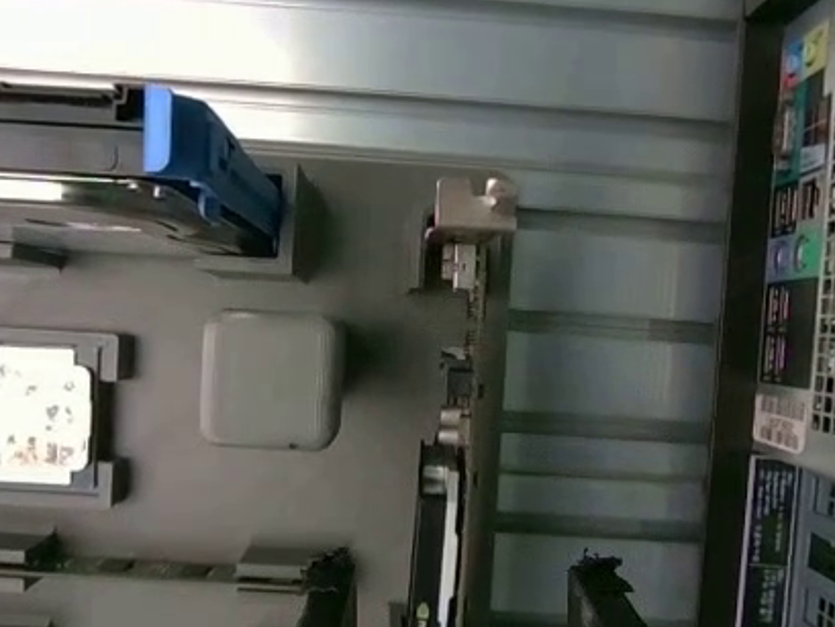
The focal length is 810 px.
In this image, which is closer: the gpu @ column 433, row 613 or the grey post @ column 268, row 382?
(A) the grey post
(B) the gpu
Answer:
(A) the grey post
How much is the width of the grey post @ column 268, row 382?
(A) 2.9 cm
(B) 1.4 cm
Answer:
(A) 2.9 cm
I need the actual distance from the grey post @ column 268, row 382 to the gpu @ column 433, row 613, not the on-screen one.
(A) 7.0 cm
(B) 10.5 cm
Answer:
(B) 10.5 cm
